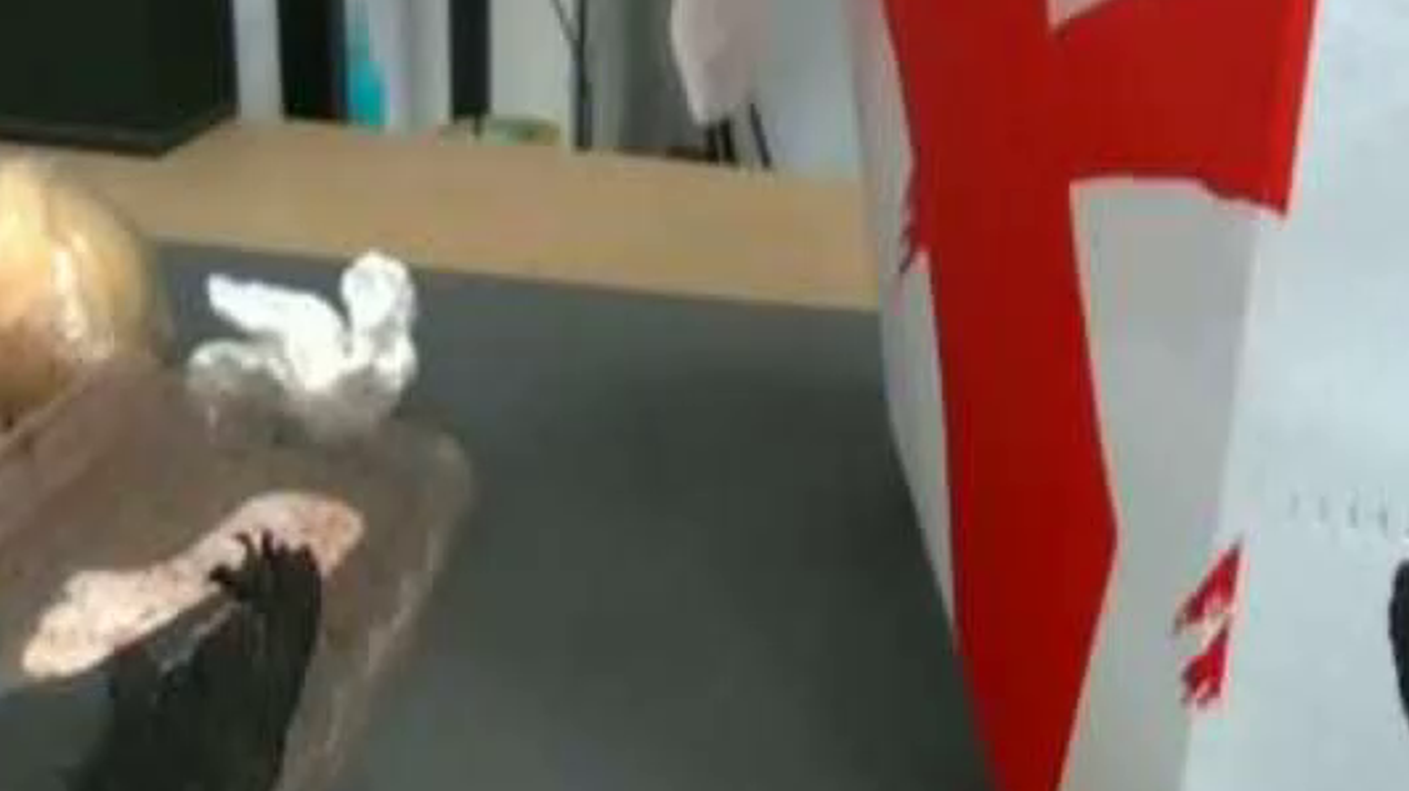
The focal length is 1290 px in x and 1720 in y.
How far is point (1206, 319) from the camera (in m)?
0.22
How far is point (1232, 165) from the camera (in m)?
0.21
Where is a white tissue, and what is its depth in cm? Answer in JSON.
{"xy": [330, 362], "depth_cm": 45.6}
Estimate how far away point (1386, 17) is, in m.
0.20
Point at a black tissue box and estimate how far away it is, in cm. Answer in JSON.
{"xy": [65, 25], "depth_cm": 76.5}
